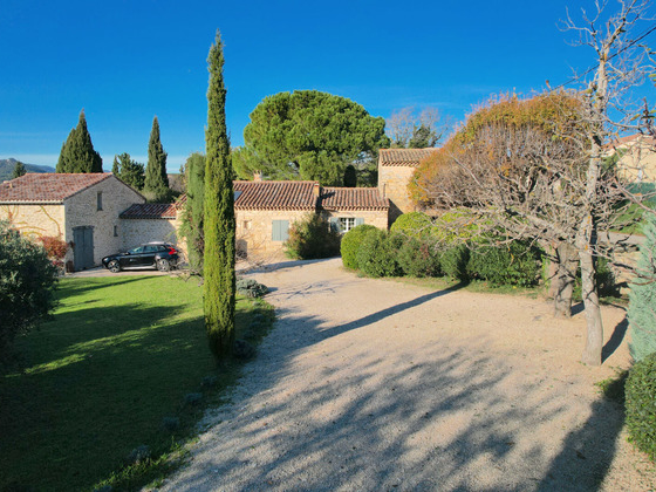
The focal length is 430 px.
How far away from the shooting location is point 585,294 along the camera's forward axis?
7446mm

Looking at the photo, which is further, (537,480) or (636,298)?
(636,298)

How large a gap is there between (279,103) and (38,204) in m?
18.8

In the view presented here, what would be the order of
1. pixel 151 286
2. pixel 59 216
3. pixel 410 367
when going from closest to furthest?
pixel 410 367
pixel 151 286
pixel 59 216

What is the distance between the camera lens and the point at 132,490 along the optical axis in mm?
4027

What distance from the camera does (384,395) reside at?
6350 mm

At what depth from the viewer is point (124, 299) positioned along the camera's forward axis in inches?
539

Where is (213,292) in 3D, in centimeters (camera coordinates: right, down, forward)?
(-211, 85, 766)

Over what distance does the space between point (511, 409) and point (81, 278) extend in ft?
61.1

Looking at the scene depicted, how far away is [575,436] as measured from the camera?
5.34 metres

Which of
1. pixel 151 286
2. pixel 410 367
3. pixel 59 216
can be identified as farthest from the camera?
pixel 59 216

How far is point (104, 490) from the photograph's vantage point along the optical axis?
150 inches

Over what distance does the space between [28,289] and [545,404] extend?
24.9 ft

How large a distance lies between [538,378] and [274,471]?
4730mm

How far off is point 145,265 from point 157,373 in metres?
15.1

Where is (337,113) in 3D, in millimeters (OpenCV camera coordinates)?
(666, -9963, 32048)

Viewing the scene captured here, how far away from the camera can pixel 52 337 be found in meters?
9.37

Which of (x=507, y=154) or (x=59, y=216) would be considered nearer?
(x=507, y=154)

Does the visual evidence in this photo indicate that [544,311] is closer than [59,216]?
Yes

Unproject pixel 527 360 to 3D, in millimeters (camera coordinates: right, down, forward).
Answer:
(3545, 2045, 7974)

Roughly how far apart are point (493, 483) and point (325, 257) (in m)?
20.1

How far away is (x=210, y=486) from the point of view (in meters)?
4.10

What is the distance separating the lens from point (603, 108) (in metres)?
6.47
